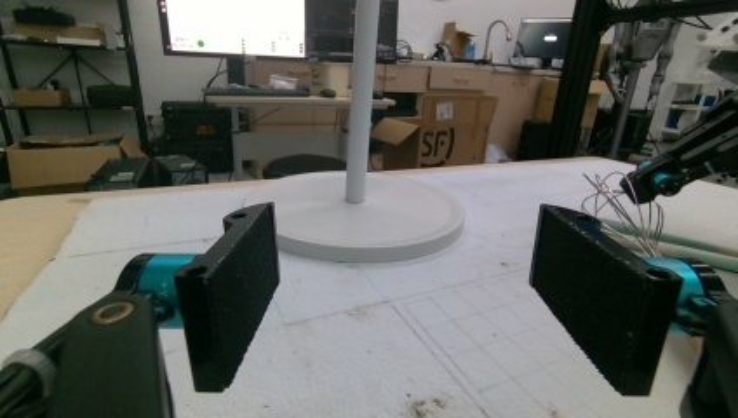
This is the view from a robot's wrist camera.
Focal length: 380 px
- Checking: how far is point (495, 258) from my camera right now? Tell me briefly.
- From where the picture was taken, point (495, 258) is about 11.5 in away.
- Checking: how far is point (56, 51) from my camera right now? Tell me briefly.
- From where the picture was taken, point (56, 51) is about 96.5 in away.
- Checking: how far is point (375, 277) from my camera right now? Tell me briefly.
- From where the picture was taken, point (375, 277) is about 10.1 in away.
